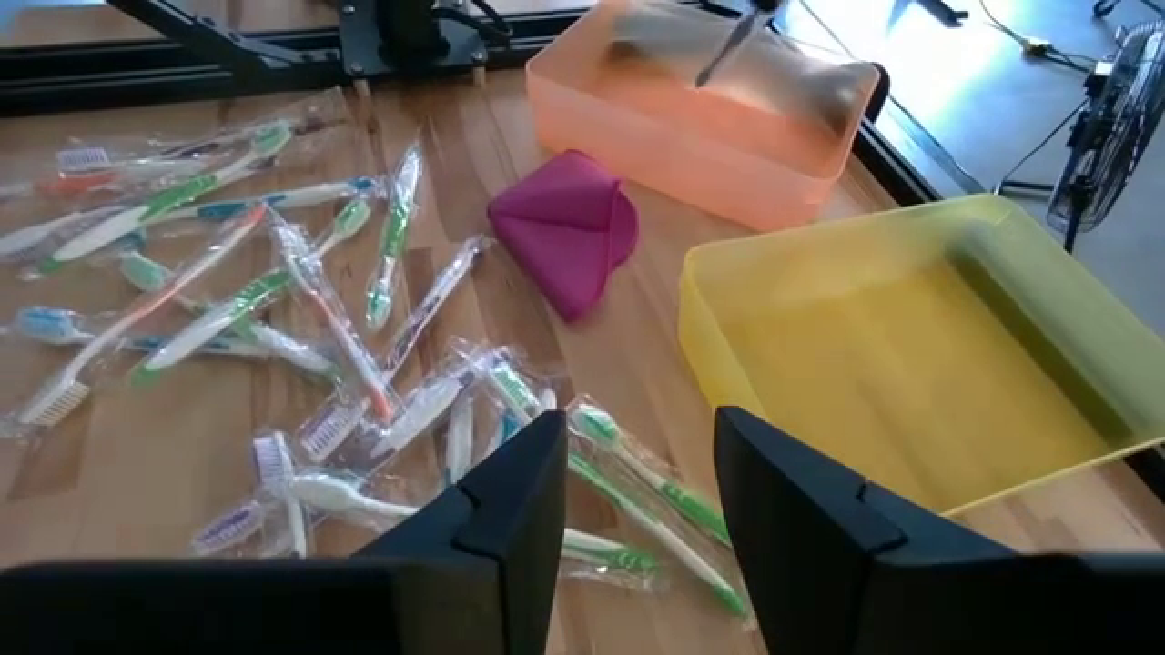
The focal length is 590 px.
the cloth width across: 4 inches
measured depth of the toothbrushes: 13 inches
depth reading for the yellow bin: 16 inches
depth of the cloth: 17 inches
